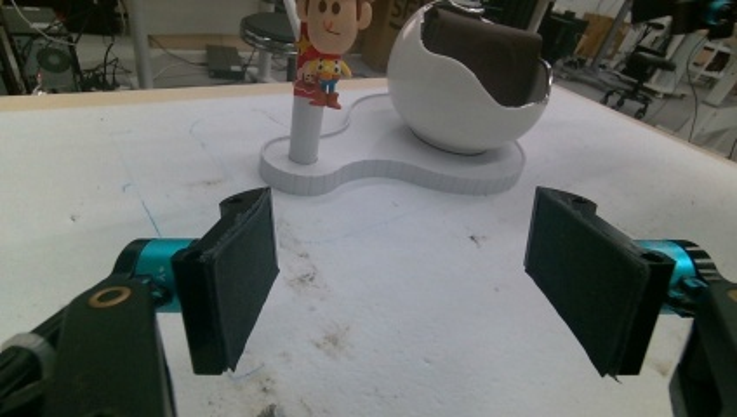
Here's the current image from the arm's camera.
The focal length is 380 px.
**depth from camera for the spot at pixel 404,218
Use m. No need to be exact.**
0.26

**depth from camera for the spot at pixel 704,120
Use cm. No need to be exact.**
230

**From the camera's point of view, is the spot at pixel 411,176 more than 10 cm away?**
Yep.

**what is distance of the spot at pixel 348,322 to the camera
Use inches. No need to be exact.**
7

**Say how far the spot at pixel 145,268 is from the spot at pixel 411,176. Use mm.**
239

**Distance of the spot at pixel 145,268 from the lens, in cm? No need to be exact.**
8

